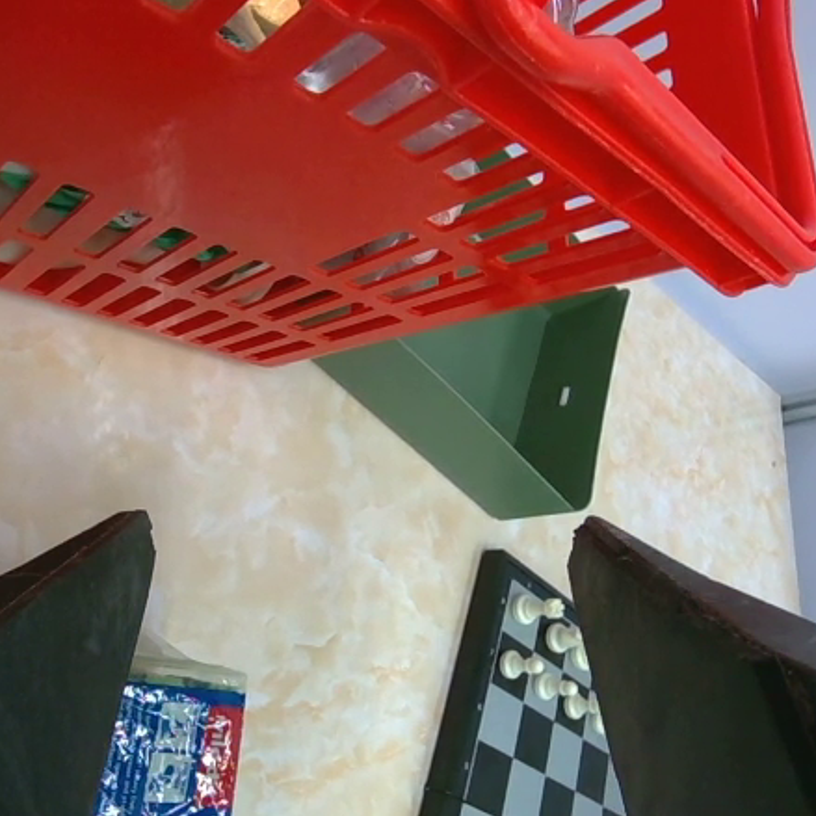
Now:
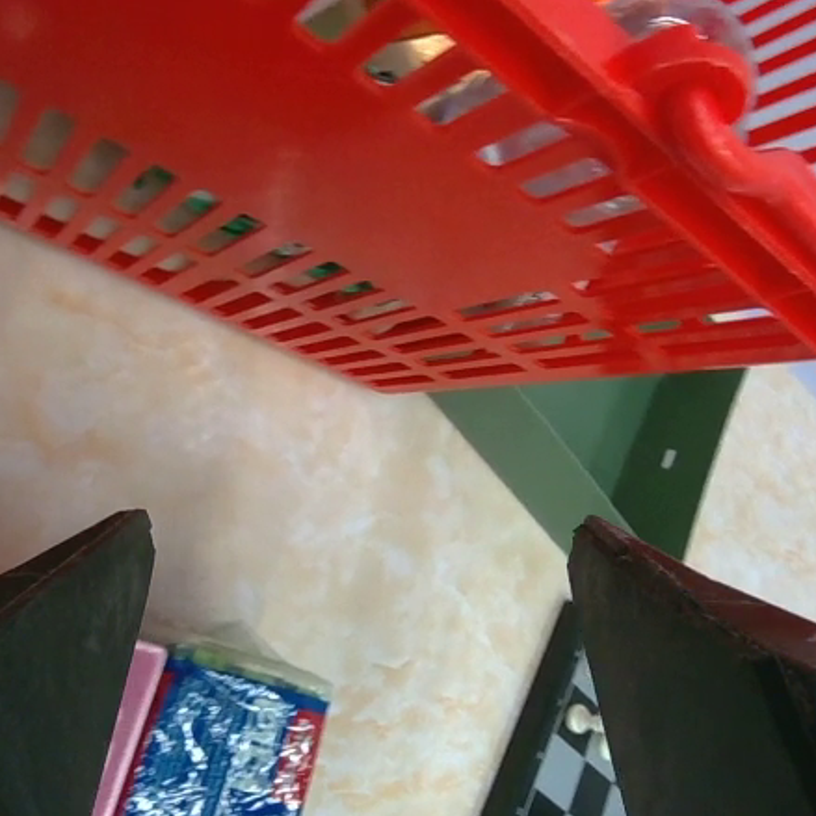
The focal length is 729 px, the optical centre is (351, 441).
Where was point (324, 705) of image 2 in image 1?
[241, 697]
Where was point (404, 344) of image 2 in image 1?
[274, 310]
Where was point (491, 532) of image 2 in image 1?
[401, 494]
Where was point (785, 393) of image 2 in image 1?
[667, 319]
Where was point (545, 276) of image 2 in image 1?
[398, 213]
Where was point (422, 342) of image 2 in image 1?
[292, 305]
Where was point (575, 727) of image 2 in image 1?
[509, 673]
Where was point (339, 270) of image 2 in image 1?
[188, 237]
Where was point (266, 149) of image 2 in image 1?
[69, 104]
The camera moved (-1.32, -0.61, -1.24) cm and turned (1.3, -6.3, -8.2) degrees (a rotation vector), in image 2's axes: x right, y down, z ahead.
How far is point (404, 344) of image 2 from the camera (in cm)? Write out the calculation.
Match in image 1: (274, 310)
Lens distortion: small
Corrected for the turn = (274, 310) rotated by (-1.3, 6.3, 8.2) degrees = (372, 324)
Shift in x = 372 - 404 = -32 px
Pixels from centre = 372 - 351 = 21 px
Depth = (focal length * move right - pixels from centre * move ahead) / shift = (729 * (-1.32) - 21 * (-1.24)) / (-32) = (-962.28 - (-26.04)) / (-32) = -936.24 / (-32) = 29.3 cm
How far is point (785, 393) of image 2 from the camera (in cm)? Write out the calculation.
Match in image 1: (667, 319)
Lens distortion: small
Corrected for the turn = (667, 319) rotated by (-1.3, 6.3, 8.2) degrees = (780, 384)
Shift in y = 384 - 393 = -9 px, too small to triangulate
Depth by eye ≈ 67.8 cm
